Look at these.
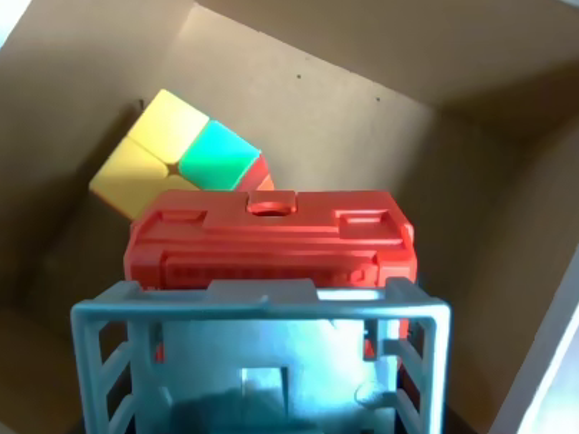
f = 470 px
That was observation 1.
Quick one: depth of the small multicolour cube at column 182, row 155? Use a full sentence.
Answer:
From where the picture was taken, the small multicolour cube at column 182, row 155 is about 17.5 cm away.
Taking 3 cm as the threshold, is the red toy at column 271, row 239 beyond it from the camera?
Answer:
Yep
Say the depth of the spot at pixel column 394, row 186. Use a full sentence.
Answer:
The distance between the lens and the spot at pixel column 394, row 186 is 22.1 cm.
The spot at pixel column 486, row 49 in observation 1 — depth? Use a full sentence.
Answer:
The camera sees the spot at pixel column 486, row 49 in observation 1 at a depth of 17.2 cm.
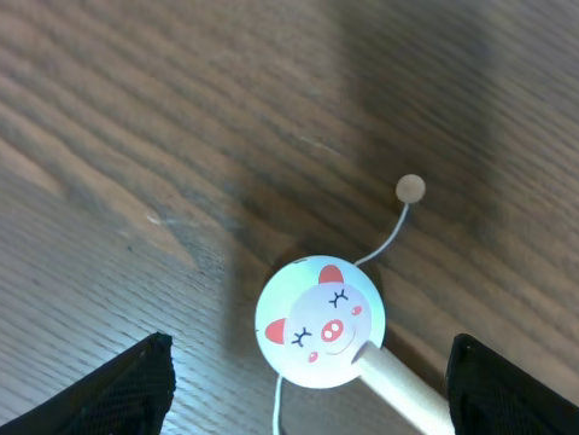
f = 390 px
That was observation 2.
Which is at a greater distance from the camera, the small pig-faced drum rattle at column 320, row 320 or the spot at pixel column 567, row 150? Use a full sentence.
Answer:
Between the small pig-faced drum rattle at column 320, row 320 and the spot at pixel column 567, row 150, the greater distance from the camera belongs to the spot at pixel column 567, row 150.
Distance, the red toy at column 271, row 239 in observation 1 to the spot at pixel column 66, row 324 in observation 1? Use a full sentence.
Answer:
The red toy at column 271, row 239 in observation 1 and the spot at pixel column 66, row 324 in observation 1 are 17.8 cm apart.
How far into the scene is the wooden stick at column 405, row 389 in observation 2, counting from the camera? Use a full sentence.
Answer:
The photo places the wooden stick at column 405, row 389 in observation 2 at a depth of 15.0 cm.
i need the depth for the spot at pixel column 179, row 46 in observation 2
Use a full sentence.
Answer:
The distance between the camera and the spot at pixel column 179, row 46 in observation 2 comes out to 16.6 cm.
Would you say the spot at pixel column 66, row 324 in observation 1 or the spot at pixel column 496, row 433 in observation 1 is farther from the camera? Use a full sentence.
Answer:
For the spot at pixel column 66, row 324 in observation 1 versus the spot at pixel column 496, row 433 in observation 1, the deeper object is the spot at pixel column 66, row 324 in observation 1.
